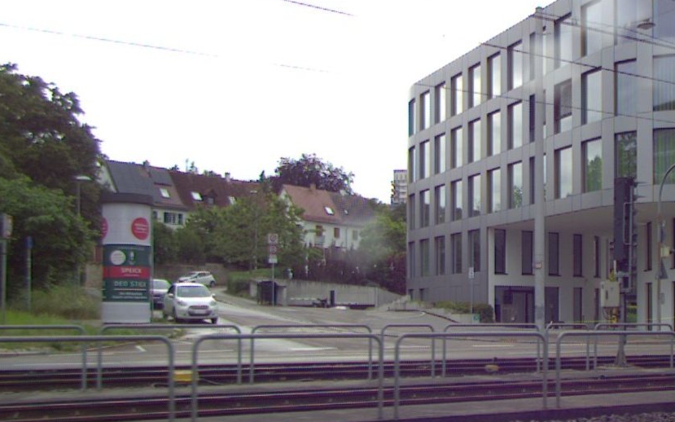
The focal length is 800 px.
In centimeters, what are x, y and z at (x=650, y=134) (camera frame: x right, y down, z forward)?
(1546, -374, 3827)

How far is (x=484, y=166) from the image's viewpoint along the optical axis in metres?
51.2

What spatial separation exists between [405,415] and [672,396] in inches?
153

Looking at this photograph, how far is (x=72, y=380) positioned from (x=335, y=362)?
5375 millimetres

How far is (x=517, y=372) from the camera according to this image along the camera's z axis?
13136 millimetres

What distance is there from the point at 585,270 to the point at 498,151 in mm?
10840

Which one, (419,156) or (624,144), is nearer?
(624,144)

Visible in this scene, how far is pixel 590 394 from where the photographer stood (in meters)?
9.59

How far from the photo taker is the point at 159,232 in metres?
75.9

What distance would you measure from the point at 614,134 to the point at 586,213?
5956 millimetres

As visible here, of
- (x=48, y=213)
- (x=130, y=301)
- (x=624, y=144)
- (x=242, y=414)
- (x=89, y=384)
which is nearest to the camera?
(x=242, y=414)

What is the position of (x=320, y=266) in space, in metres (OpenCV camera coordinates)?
(-1.37, 5.09, 76.78)

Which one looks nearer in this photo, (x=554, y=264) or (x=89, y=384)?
(x=89, y=384)

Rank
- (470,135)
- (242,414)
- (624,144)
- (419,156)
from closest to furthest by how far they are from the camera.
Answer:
(242,414) < (624,144) < (470,135) < (419,156)

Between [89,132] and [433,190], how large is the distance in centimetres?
2296

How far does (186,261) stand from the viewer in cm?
8002

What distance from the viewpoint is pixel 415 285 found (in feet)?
196

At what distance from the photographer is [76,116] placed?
57.7 m

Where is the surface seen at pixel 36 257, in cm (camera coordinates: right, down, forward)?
(-1141, 186, 3372)

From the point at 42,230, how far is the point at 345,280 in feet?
124

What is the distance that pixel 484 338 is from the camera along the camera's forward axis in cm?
2586

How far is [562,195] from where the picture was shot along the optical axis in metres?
42.9

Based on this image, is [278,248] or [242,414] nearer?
[242,414]
